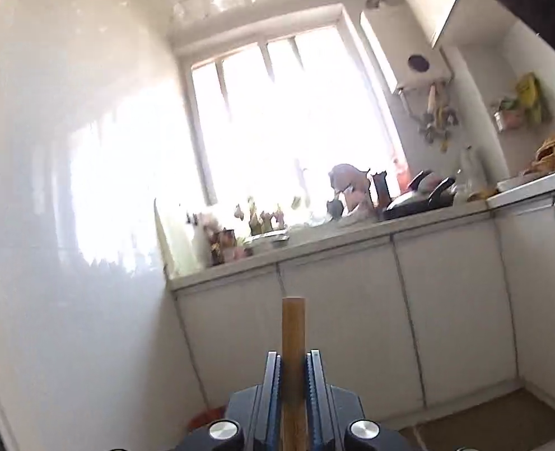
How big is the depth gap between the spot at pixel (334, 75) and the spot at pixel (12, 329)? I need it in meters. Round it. Roughly 1.4 m.
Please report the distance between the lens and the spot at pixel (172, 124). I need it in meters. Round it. Depth: 1.7 m.
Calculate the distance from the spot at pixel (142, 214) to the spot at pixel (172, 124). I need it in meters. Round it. Roughly 0.7 m in a straight line.
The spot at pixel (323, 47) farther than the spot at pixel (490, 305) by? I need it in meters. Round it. Around 0.9 m, I think.
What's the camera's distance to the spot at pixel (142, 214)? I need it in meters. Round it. It's about 1.2 m away.
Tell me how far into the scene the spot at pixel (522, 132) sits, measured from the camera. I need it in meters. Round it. Around 1.3 m.
